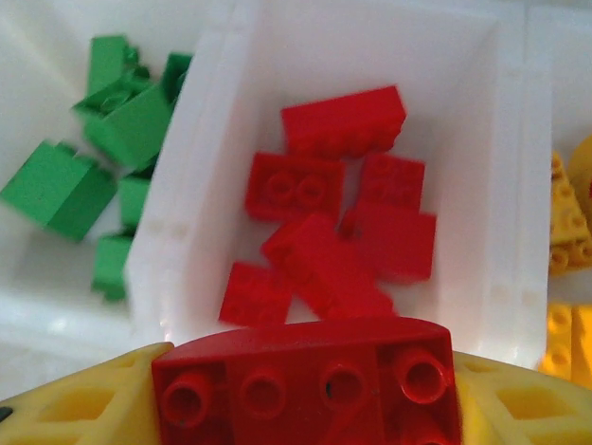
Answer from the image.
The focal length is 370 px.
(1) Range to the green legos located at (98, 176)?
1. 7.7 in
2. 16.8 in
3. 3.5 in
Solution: 1
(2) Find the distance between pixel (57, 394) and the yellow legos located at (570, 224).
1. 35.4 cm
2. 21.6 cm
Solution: 2
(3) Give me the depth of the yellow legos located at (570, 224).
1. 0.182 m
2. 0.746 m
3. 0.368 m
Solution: 1
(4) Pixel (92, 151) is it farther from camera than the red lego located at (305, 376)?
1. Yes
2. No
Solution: 1
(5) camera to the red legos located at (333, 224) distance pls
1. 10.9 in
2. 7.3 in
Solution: 2
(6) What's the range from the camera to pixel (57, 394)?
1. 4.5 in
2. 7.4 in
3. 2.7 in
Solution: 3
